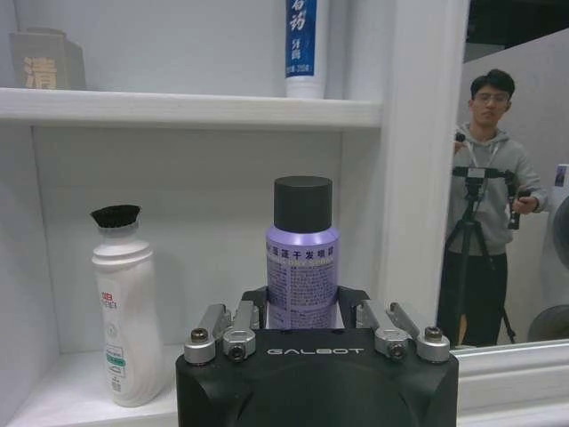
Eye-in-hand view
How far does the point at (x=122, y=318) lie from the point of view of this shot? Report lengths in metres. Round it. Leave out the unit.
0.24
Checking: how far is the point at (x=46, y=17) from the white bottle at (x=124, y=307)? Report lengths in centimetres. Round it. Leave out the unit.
22
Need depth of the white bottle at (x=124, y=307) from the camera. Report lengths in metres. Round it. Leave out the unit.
0.24
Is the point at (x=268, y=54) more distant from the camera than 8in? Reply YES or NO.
YES
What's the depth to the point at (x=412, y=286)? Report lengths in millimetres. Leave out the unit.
240
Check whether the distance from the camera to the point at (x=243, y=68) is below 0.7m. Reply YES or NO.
YES
